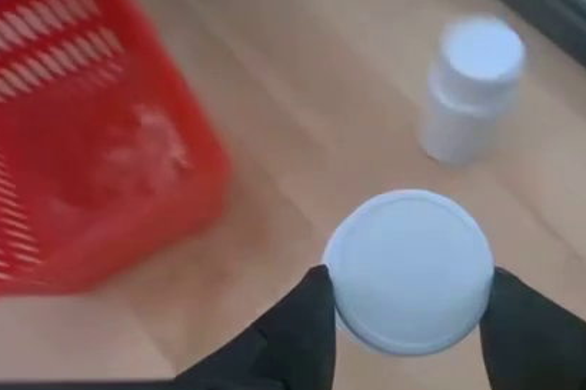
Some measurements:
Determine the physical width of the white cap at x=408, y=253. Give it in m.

0.03 m

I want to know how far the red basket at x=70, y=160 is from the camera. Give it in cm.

26 cm

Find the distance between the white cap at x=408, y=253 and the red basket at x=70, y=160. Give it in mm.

237 mm

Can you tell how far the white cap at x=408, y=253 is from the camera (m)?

0.10 m

